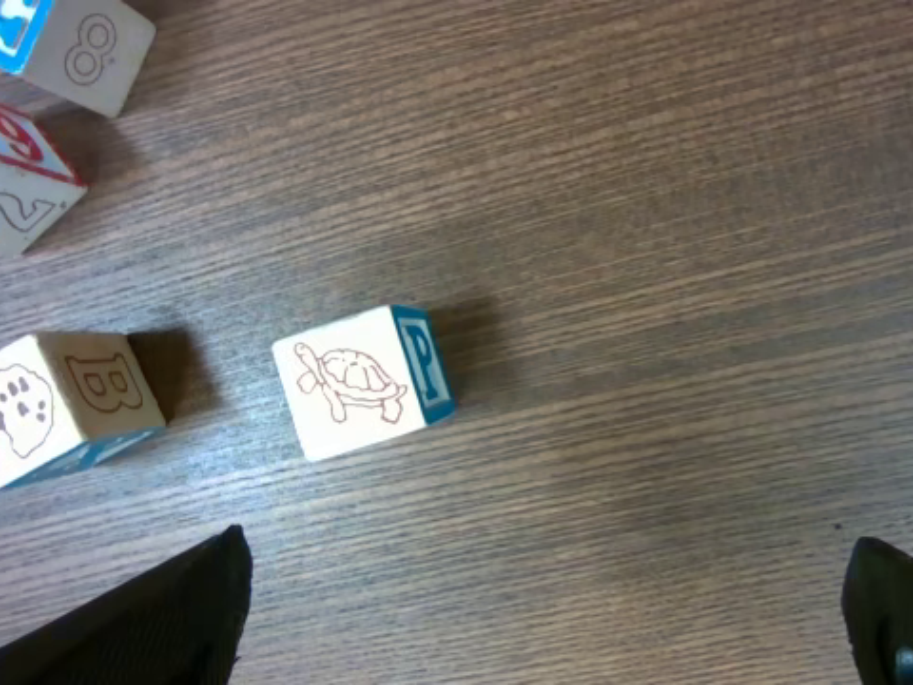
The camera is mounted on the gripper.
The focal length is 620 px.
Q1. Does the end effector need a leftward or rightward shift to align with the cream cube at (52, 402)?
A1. Should be left.

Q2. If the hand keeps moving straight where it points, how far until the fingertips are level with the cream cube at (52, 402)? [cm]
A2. 6cm forward.

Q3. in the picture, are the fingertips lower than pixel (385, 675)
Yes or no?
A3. No.

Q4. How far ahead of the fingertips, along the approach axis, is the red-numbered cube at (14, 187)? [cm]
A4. It's 9cm.

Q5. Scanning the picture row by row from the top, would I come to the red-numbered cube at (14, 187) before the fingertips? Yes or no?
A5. Yes.

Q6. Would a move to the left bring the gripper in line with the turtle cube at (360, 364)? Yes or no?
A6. yes

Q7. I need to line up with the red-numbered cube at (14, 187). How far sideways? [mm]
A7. About 142mm left, I think.

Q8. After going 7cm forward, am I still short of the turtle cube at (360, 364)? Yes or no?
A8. no

